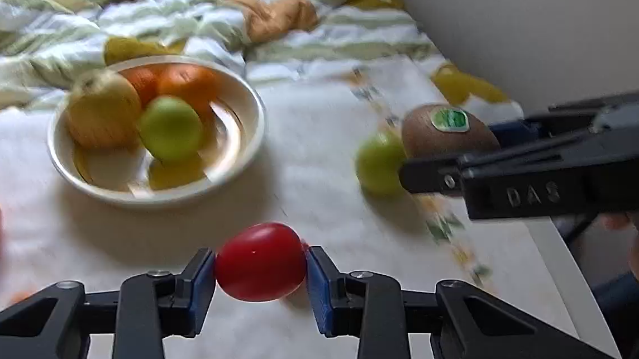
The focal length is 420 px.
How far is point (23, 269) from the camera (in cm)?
27.6
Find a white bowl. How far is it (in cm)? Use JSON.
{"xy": [128, 178], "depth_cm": 34.3}
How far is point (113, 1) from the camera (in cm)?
104.0
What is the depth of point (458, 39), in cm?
104.9
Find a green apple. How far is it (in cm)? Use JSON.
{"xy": [169, 128], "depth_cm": 33.2}
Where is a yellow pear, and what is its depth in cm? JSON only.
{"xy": [104, 103], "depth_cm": 33.4}
